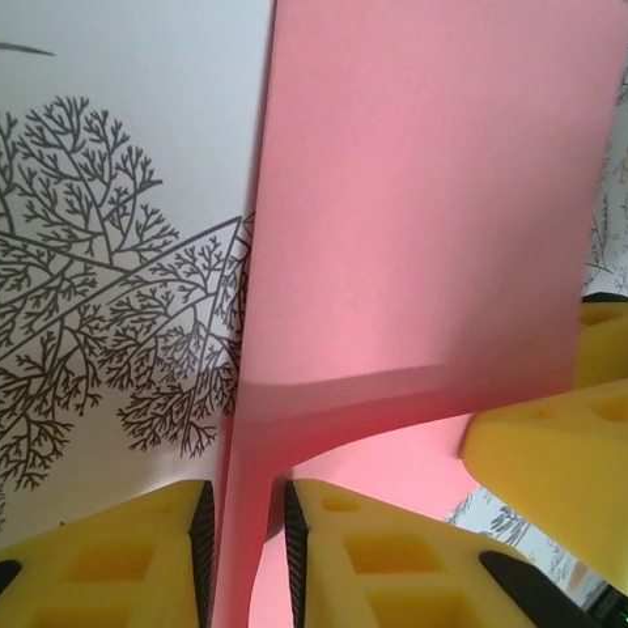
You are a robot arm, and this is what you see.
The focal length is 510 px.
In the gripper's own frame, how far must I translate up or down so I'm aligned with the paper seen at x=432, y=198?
up by 4.4 centimetres
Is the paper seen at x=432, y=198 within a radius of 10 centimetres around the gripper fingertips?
yes
